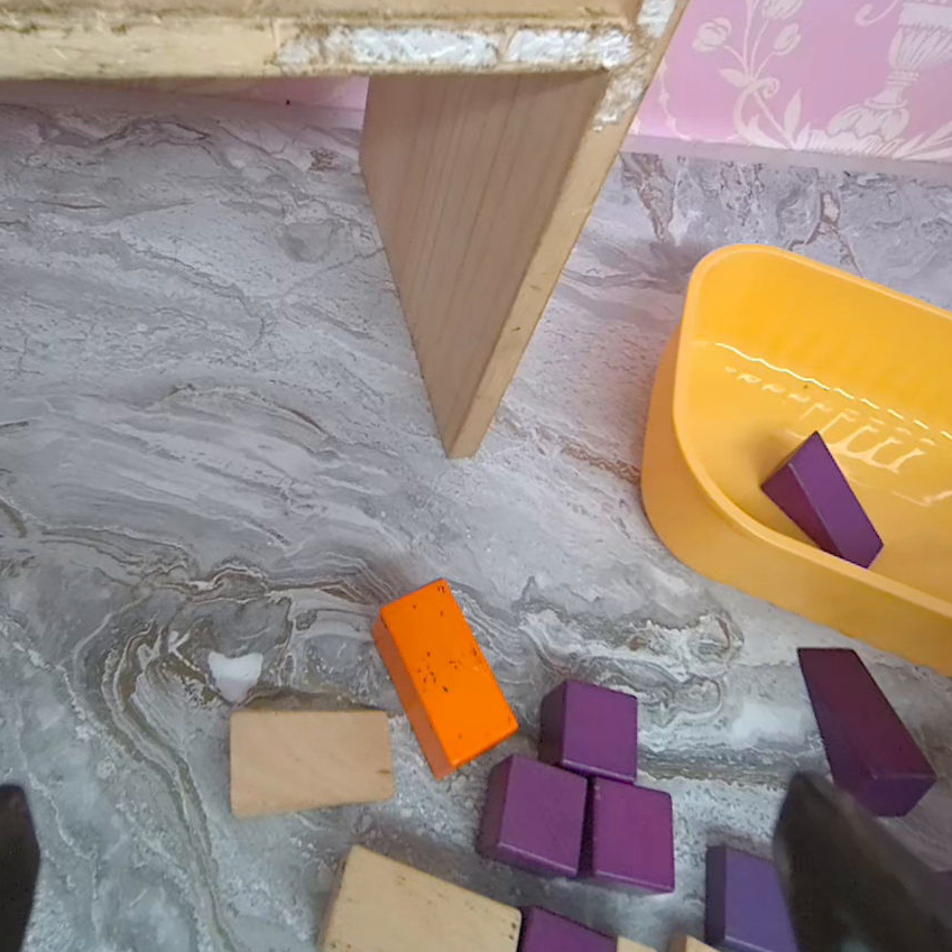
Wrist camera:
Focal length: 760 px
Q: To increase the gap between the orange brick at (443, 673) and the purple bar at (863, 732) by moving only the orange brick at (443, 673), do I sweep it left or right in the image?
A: left
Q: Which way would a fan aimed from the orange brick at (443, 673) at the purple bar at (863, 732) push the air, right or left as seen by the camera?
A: right
